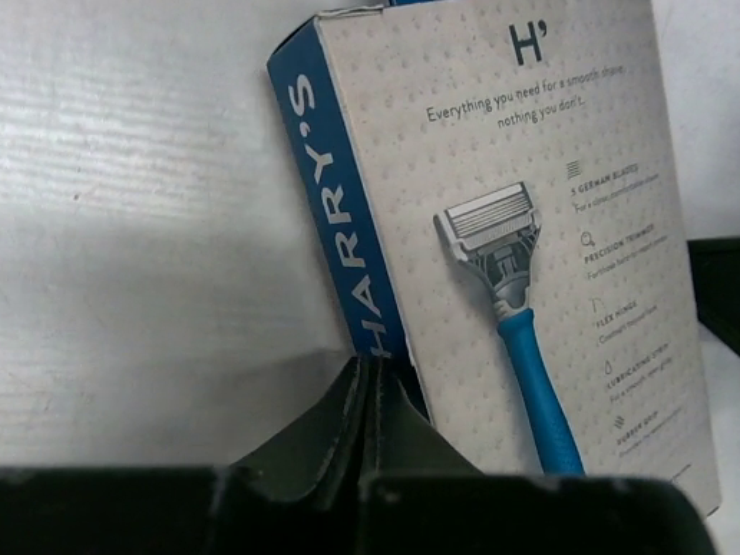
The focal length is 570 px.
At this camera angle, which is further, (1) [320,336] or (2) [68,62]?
(1) [320,336]

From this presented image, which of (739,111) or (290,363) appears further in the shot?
(739,111)

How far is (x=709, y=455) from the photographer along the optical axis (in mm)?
193

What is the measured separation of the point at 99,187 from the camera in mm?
144

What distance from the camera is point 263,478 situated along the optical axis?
7.1 cm

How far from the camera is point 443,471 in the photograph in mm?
74

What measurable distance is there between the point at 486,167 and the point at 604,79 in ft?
0.166

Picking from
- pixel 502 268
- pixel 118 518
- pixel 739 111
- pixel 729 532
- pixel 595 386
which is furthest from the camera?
pixel 729 532

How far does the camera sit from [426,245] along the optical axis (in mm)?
134

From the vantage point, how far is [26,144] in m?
0.137

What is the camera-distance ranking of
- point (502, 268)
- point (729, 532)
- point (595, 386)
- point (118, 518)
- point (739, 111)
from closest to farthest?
point (118, 518) → point (502, 268) → point (595, 386) → point (739, 111) → point (729, 532)

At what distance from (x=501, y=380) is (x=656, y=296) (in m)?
0.067

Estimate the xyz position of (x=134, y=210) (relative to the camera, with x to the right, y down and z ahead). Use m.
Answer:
(-0.061, -0.017, 0.148)

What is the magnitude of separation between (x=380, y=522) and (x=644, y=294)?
0.542 feet

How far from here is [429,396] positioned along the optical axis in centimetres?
13.8

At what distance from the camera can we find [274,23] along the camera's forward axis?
0.159 m

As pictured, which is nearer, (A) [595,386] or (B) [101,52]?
(B) [101,52]

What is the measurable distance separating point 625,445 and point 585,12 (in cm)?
12.8

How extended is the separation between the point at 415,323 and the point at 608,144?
8.1cm

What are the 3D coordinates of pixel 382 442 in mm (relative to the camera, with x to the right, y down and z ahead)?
(2, 26, 86)

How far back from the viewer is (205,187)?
0.507 feet

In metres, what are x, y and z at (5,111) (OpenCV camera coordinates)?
(-0.085, -0.039, 0.135)

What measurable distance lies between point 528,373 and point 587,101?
7.7 cm
